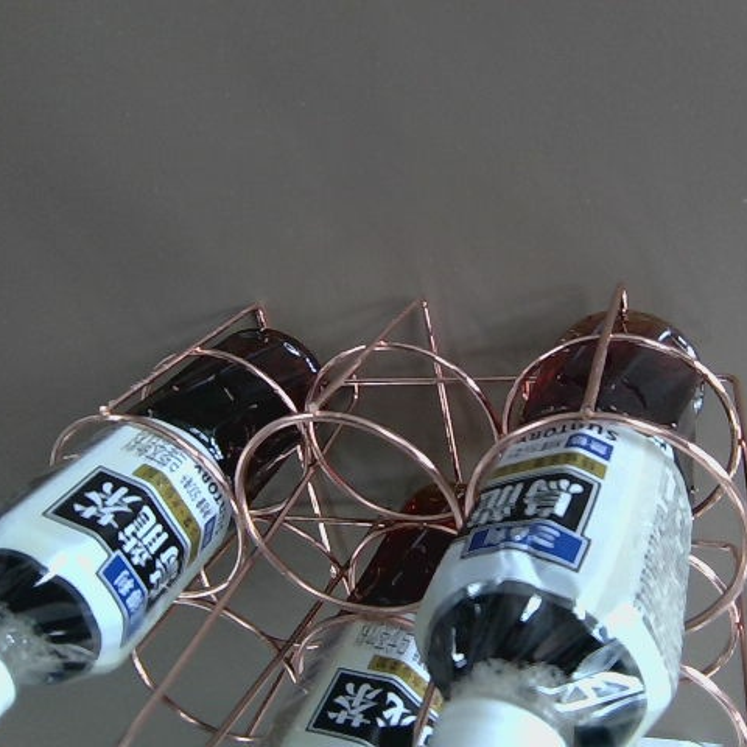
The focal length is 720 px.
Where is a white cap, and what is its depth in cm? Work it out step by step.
Location: (483, 722)
Endpoints: (438, 721), (543, 721)
Size in the image = 543 - 438 = 105 px
True size ≈ 2.2 cm
Distance from the camera = focal length · true size / size in the image = 720 · 2.2 / 105 = 15.1 cm
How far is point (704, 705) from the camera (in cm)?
42.2
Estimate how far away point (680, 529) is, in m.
0.193
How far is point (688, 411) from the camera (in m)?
0.257
